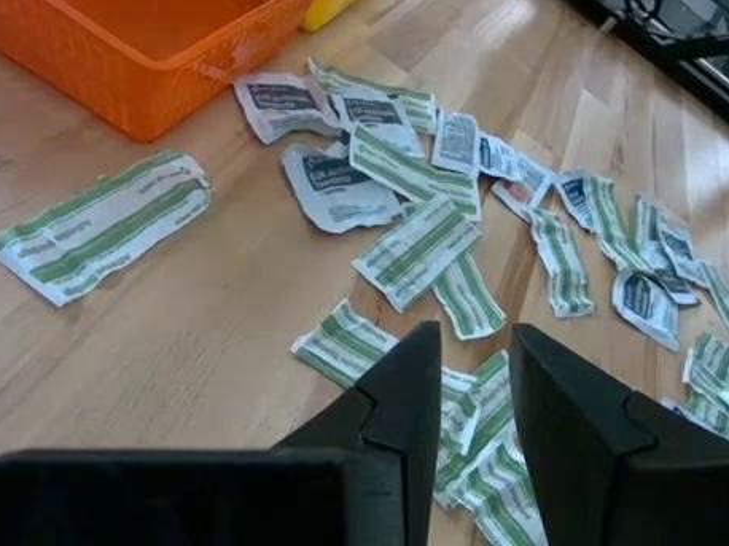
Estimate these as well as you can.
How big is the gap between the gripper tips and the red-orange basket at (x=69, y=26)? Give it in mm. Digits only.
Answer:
186
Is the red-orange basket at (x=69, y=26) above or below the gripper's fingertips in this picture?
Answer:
above
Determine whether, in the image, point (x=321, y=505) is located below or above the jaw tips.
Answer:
below
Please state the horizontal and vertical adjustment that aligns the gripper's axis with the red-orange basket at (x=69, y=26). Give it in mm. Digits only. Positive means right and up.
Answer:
(-138, 73)
